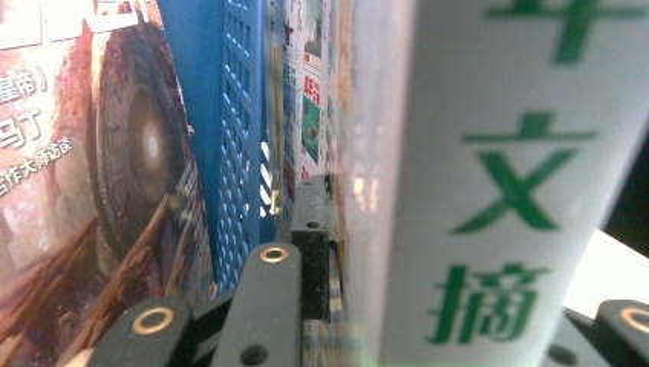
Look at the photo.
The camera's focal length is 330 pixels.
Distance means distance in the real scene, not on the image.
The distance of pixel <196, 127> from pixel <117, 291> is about 5.7 in.
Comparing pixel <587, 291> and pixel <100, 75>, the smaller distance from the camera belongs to pixel <100, 75>.
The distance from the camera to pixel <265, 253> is 3.2 in.
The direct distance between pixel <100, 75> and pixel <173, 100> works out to 3.4 in.
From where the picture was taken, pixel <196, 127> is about 9.3 in away.
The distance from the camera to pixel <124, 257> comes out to 4.8 in.
